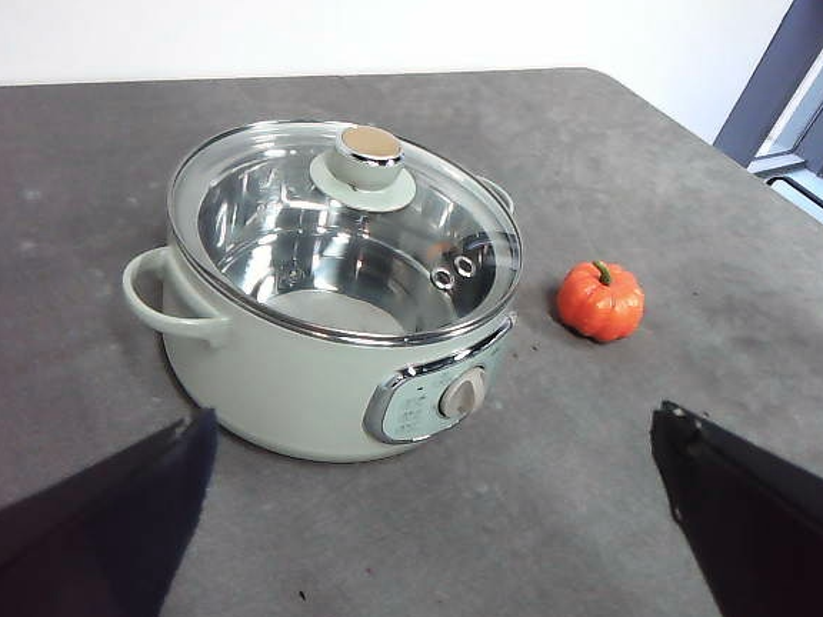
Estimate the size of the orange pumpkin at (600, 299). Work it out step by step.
True size ≈ 7.9 cm
Opposite edges: (563, 281), (640, 319)
Size in the image = √((640 − 563)² + (319 − 281)²) = 86 px
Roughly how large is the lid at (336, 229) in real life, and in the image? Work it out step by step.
True size ≈ 23.9 cm
Opposite edges: (169, 191), (519, 271)
Size in the image = √((519 − 169)² + (271 − 191)²) = 359 px
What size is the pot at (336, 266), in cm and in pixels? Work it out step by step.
True size ≈ 23.0 cm
Opposite edges: (168, 210), (493, 372)
Size in the image = √((493 − 168)² + (372 − 210)²) = 363 px
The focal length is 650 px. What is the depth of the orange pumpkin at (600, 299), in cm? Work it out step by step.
Distance from the camera = focal length × true size / size in the image = 650 × 7.9 / 86 = 59.7 cm
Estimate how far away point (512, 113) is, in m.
0.976
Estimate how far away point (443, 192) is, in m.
0.524
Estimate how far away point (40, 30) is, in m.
0.694
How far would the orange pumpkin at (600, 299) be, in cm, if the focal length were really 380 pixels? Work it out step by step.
Distance from the camera = focal length × true size / size in the image = 380 × 7.9 / 86 = 34.9 cm
